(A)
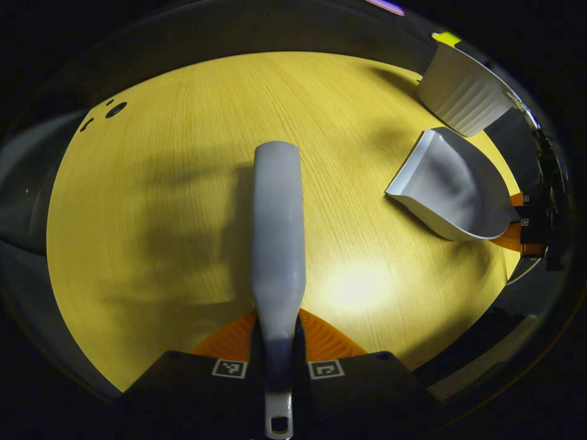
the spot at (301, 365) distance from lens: 6 cm
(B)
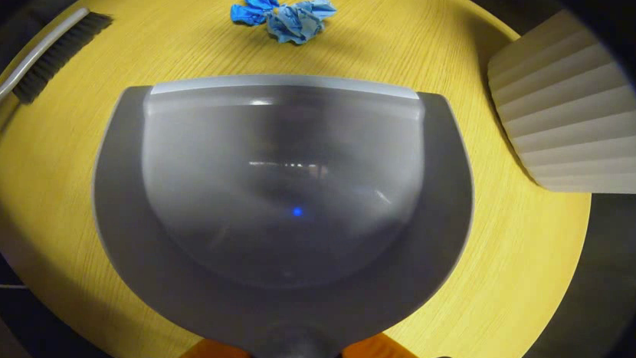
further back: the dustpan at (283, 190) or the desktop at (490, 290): the desktop
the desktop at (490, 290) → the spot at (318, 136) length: 20 cm
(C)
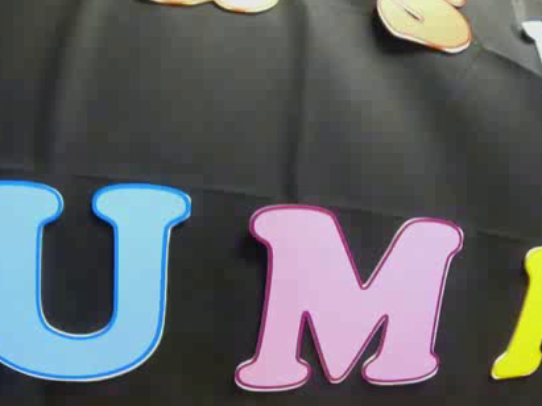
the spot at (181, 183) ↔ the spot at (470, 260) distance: 47 cm
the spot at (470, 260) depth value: 64 cm
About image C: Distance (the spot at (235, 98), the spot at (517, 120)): 51 cm
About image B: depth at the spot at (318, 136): 14 cm
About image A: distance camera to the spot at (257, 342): 8 cm
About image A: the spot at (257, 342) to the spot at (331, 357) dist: 4 cm
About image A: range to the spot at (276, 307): 9 cm
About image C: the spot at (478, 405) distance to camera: 64 cm
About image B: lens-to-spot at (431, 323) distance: 14 cm
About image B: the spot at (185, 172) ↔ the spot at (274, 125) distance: 6 cm
